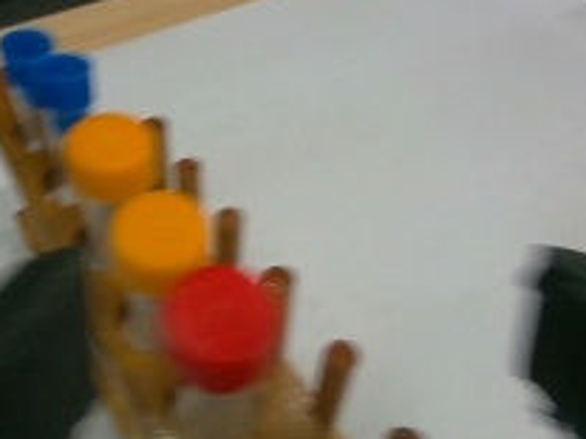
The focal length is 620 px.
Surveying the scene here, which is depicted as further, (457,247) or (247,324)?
(457,247)

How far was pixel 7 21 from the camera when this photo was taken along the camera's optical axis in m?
1.601

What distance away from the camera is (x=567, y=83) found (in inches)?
15.93

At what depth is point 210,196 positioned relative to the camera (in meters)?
0.314

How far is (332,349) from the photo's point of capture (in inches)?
6.65

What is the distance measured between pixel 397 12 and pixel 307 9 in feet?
0.214

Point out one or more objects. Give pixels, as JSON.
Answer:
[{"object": "red-capped tube", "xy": [219, 335]}]

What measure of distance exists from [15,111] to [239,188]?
0.138m

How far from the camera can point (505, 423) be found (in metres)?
0.235

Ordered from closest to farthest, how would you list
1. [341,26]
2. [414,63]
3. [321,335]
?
[321,335], [414,63], [341,26]

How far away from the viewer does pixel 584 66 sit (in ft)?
1.377

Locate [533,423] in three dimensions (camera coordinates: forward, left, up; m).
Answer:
(0.236, -0.092, -0.078)

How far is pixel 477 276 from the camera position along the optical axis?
28.7 centimetres

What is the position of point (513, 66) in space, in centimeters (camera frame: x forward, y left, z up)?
(41.6, -14.2, 9.8)

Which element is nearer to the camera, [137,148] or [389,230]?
[137,148]

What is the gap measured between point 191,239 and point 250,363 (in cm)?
2.8

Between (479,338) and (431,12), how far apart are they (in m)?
0.282

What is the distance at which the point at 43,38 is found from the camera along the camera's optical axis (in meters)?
0.181
